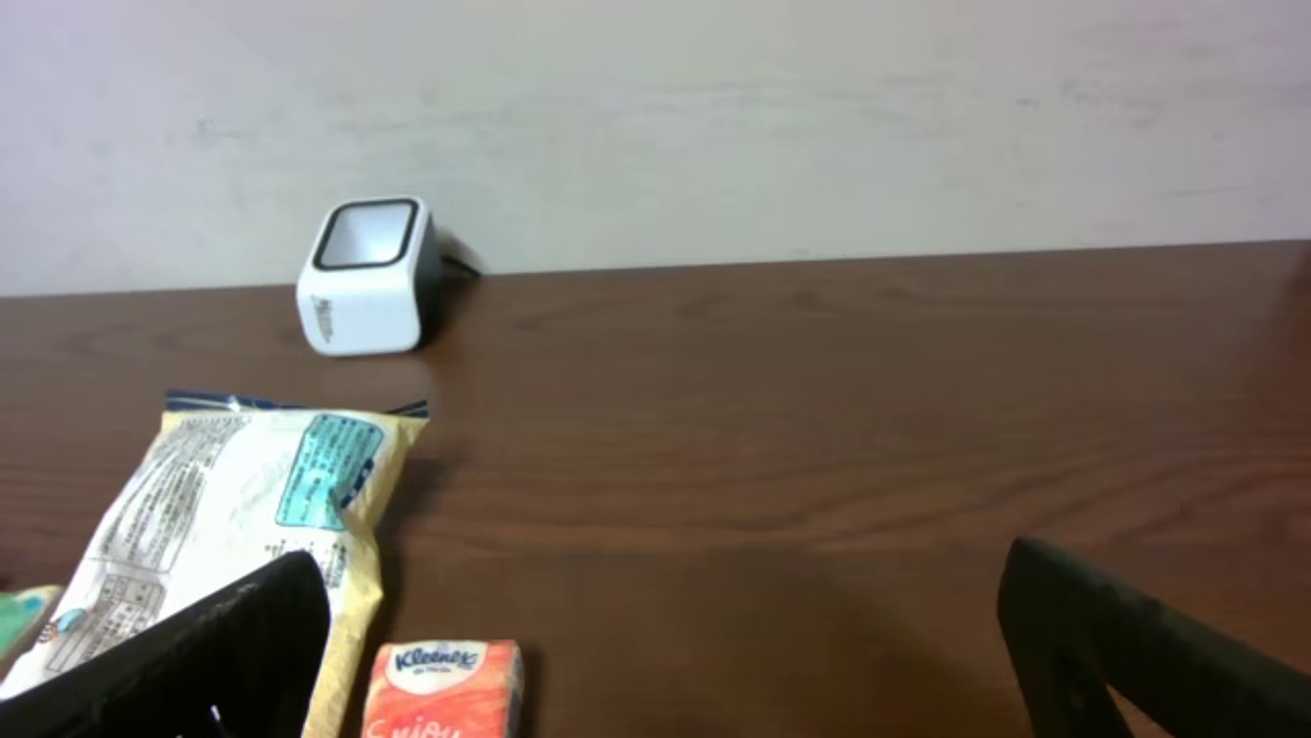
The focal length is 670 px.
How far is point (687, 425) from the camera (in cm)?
40.5
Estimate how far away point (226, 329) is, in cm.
56.2
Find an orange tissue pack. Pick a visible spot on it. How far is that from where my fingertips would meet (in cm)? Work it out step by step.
Where the fingertips would meet: pixel (648, 610), depth: about 9.5 cm
Orange tissue pack: pixel (443, 683), depth: about 22.7 cm
Ahead = object depth - fingertip depth = 22.7 - 9.5 = 13.2 cm
Right of the fingertips: about -7.1 cm
Down from the fingertips: about 7.4 cm
Distance = sqrt(ahead^2 + right^2 + down^2) = sqrt(13.2^2 + (-7.1)^2 + 7.4^2) = 16.7 cm
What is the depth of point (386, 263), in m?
0.486
